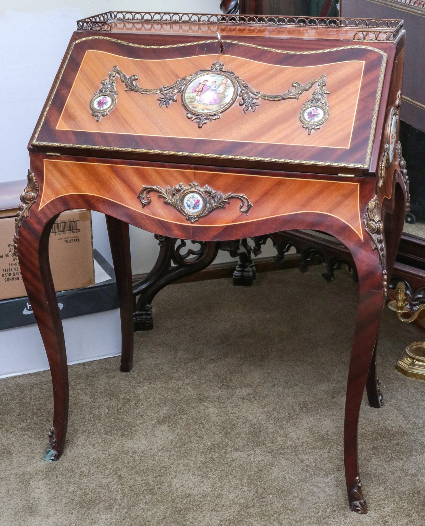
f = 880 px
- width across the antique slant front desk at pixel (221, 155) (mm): 726
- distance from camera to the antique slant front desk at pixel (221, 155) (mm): 1682
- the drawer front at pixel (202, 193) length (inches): 24.5
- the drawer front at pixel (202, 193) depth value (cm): 171.8
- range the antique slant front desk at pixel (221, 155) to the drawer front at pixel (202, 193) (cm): 8.6
